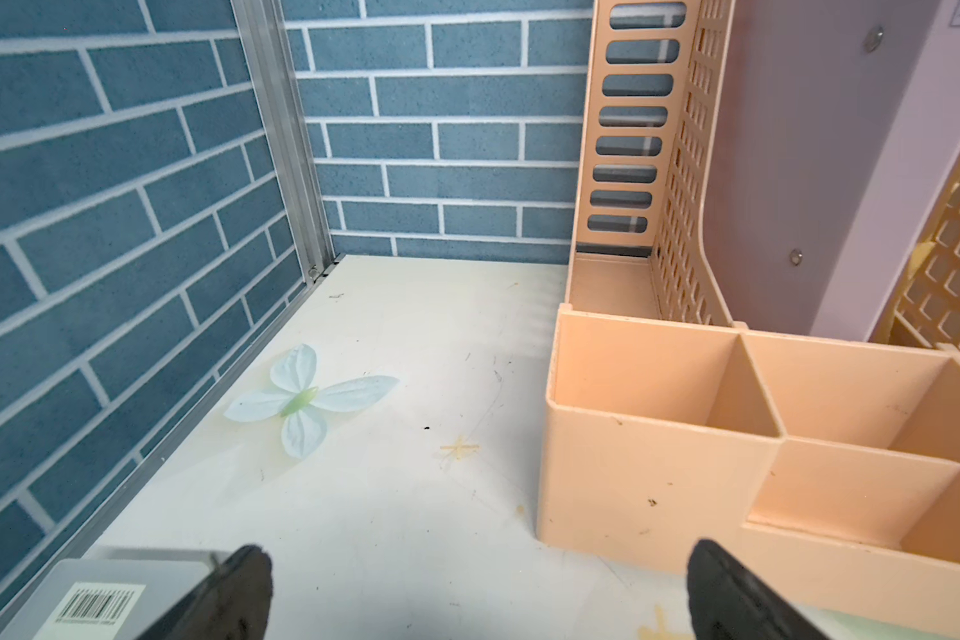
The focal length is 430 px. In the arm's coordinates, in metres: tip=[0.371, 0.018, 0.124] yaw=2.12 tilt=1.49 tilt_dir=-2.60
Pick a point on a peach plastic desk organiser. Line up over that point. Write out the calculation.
Peach plastic desk organiser: at (899, 479)
Where the gripper would land: below the image
Error right in the image ≈ 0.169 m
Error up in the image ≈ 0.058 m
Image right, in the arm's axes = (cos(yaw), sin(yaw)) = (cos(2.12), sin(2.12)) = (-0.522, 0.853)
Image up, in the arm's axes = (-sin(yaw), cos(yaw)) = (-0.853, -0.522)
Move = error right × image right + error up × image up = 0.169 × (-0.522, 0.853) + 0.058 × (-0.853, -0.522) = (-0.138, 0.114) m
Target = tip + move = (0.371, 0.018) + (-0.138, 0.114) = (0.233, 0.132) m
Length of the move = √((-0.138)² + 0.114²) = 0.179 m
Lined up to begin with (within 0.02 m)? 0.179 ≥ 0.02, so no
